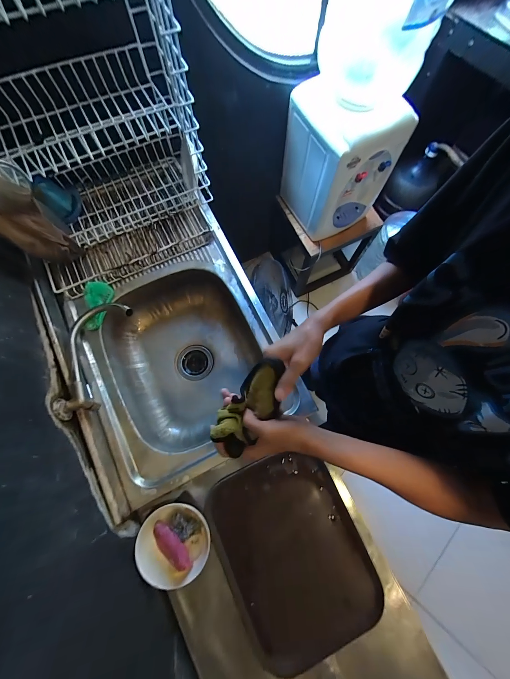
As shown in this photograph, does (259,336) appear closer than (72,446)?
No

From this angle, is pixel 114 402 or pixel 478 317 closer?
pixel 478 317

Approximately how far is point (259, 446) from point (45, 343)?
0.55 m

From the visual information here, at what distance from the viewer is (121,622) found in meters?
0.52

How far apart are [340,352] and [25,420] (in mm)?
603

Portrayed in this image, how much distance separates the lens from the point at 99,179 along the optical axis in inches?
30.83

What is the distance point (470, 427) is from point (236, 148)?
1.28 m

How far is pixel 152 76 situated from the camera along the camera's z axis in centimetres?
64.9

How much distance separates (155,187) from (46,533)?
0.88 m

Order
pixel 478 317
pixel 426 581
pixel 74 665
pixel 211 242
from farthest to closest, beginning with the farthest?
pixel 426 581 > pixel 211 242 > pixel 74 665 > pixel 478 317

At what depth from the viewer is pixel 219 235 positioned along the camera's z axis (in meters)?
0.77

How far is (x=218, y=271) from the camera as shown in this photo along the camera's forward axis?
742mm

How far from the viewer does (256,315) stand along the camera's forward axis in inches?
27.58

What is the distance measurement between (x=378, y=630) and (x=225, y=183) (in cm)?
165.7

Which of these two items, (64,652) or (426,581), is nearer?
(64,652)

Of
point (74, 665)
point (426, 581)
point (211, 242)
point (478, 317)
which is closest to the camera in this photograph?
point (478, 317)

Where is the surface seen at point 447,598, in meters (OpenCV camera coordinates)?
(0.948, 1.275, 1.138)

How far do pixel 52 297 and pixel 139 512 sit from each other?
58.3cm

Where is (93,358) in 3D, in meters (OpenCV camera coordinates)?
(-0.413, 0.052, 0.670)

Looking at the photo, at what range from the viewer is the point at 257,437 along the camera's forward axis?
344 millimetres

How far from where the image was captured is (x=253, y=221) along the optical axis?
1.51 meters

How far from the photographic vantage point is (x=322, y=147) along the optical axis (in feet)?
2.60

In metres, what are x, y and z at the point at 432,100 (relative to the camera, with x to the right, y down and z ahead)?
(0.711, -0.948, 1.013)
